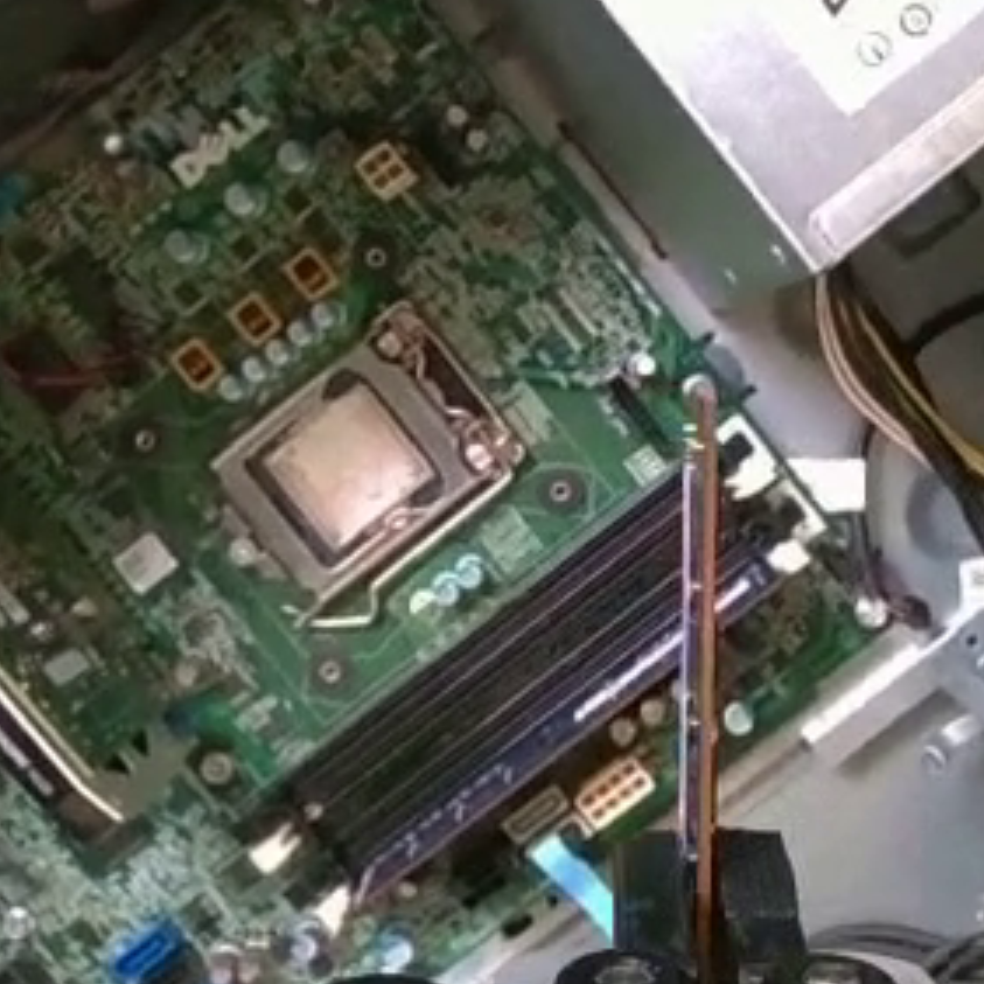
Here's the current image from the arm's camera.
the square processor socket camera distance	13.7 inches
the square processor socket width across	2.6 inches
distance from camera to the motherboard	13.9 inches
